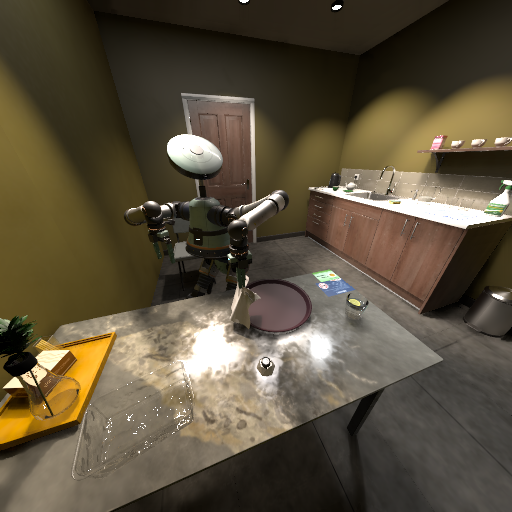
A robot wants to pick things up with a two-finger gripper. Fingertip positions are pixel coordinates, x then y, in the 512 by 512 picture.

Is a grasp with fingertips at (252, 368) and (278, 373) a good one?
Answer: Yes

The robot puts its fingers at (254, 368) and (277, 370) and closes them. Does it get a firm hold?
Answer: Yes

